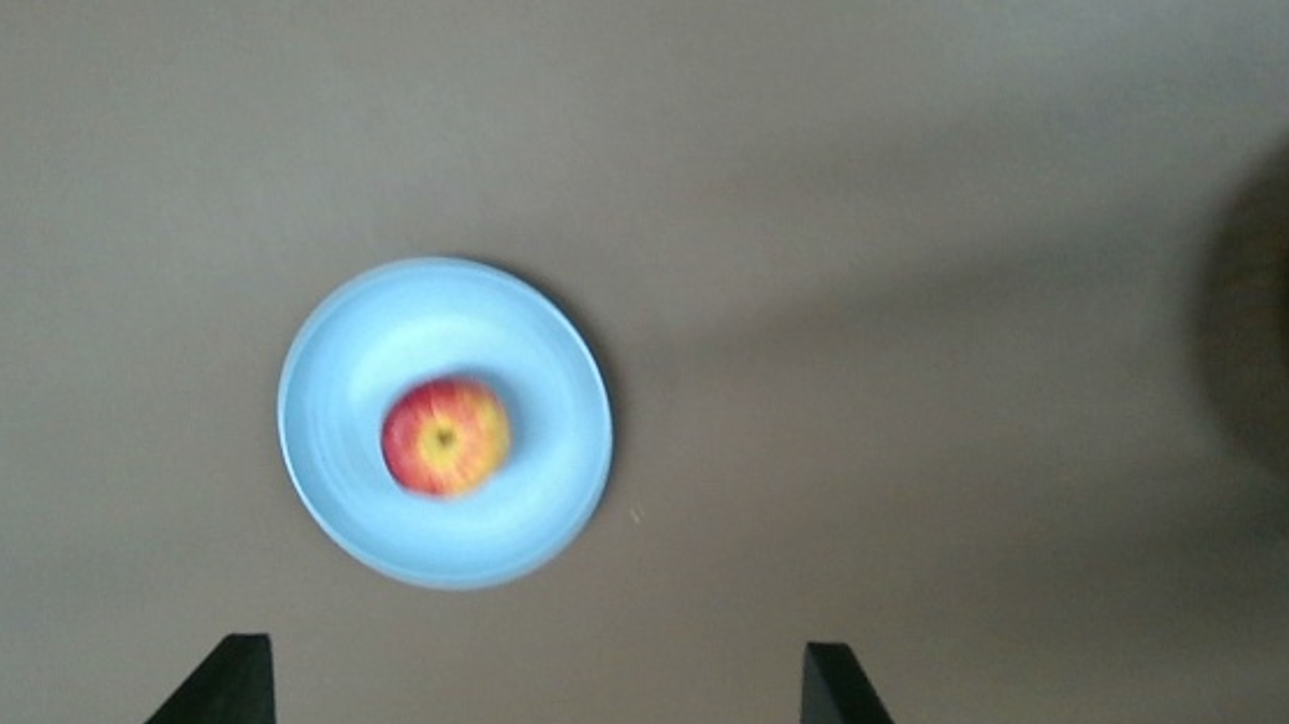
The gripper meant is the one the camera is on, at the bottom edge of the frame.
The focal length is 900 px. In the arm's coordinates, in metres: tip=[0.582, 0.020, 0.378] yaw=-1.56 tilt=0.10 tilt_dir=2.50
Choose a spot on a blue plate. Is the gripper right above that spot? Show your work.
Blue plate: pixel (411, 323)
Where the gripper would land: (617, 353)
Gap right in the image ≈ -0.124 m
Gap up in the image ≈ 0.021 m
Image right, in the arm's axes = (cos(yaw), sin(yaw)) = (cos(-1.56), sin(-1.56)) = (0.011, -1.000)
Image up, in the arm's axes = (-sin(yaw), cos(yaw)) = (1.000, 0.011)
Move = gap right × image right + gap up × image up = -0.124 × (0.011, -1.000) + 0.021 × (1.000, 0.011) = (0.020, 0.124) m
Target = tip + move = (0.582, 0.020) + (0.020, 0.124) = (0.602, 0.144) m
Distance to move = √(0.020² + 0.124²) = 0.126 m
Lined up (within 0.02 m)? 0.126 ≥ 0.02, so no
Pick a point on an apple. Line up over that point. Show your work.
Apple: pixel (446, 437)
Where the gripper would land: (617, 353)
Gap right in the image ≈ -0.091 m
Gap up in the image ≈ -0.034 m
Image right, in the arm's axes = (cos(yaw), sin(yaw)) = (cos(-1.56), sin(-1.56)) = (0.011, -1.000)
Image up, in the arm's axes = (-sin(yaw), cos(yaw)) = (1.000, 0.011)
Move = gap right × image right + gap up × image up = -0.091 × (0.011, -1.000) + (-0.034) × (1.000, 0.011) = (-0.035, 0.091) m
Target = tip + move = (0.582, 0.020) + (-0.035, 0.091) = (0.547, 0.111) m
Distance to move = √((-0.035)² + 0.091²) = 0.097 m
Lined up before moving (within 0.02 m)? 0.097 ≥ 0.02, so no
